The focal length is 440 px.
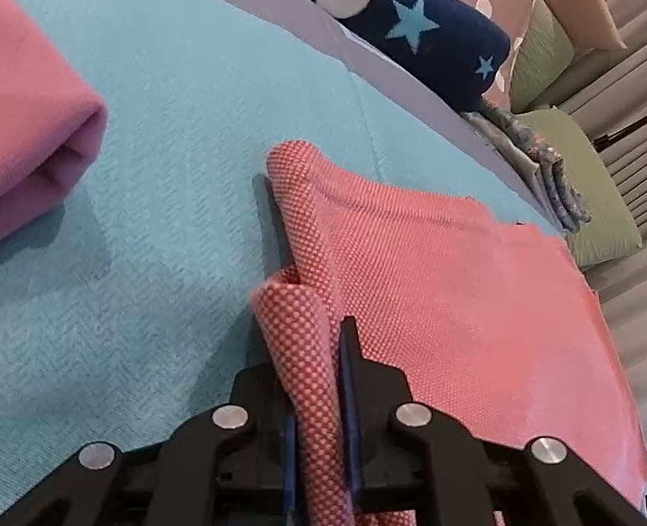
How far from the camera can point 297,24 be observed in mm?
221

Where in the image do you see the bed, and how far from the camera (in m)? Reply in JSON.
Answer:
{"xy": [180, 111], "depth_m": 0.123}

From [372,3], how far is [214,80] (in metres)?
0.307

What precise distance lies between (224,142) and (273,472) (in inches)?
3.88

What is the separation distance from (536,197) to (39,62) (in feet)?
1.773

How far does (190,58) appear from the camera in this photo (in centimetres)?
13.7

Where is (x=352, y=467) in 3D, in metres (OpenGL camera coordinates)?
(0.005, -0.036, -0.071)

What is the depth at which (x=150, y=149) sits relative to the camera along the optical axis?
4.25 inches

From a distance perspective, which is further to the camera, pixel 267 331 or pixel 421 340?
pixel 421 340

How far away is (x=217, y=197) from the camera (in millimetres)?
118

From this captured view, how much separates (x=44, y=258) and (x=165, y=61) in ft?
0.275

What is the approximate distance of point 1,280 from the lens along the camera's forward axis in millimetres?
67

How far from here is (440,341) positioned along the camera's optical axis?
155 mm

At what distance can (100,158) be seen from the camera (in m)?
0.095

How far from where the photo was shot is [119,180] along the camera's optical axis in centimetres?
9.7

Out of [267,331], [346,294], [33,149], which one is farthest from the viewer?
[346,294]

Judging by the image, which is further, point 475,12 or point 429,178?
point 475,12

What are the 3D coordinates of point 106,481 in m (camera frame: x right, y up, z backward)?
(-0.034, -0.036, -0.058)
